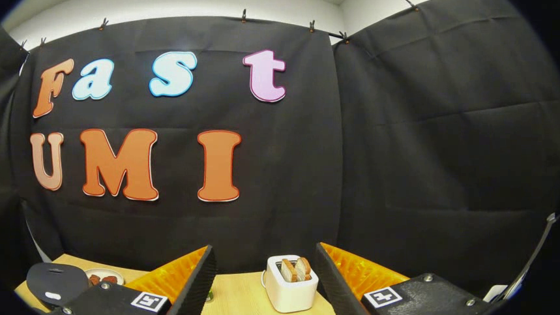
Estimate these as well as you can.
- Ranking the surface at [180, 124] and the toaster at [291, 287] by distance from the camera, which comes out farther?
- The surface at [180, 124].
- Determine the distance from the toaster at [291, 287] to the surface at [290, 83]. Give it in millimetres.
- 889 mm.
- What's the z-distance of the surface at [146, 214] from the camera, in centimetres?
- 67.1 cm.
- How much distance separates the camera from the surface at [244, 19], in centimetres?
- 79.9 cm.
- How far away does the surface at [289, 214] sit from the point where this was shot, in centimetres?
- 86.0 cm.
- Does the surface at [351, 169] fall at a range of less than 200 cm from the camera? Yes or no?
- Yes.
